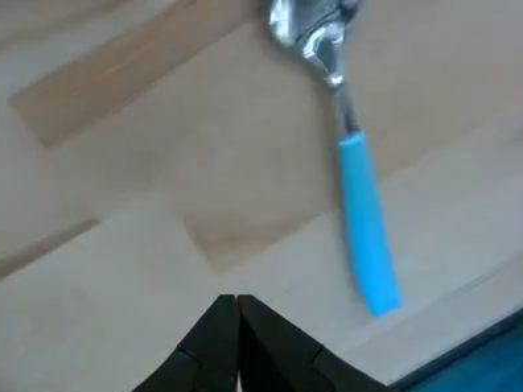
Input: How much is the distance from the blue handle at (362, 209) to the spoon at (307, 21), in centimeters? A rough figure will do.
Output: about 7 cm
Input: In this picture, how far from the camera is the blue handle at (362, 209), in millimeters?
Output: about 162 mm
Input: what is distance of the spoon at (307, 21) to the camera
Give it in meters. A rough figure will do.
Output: about 0.12 m
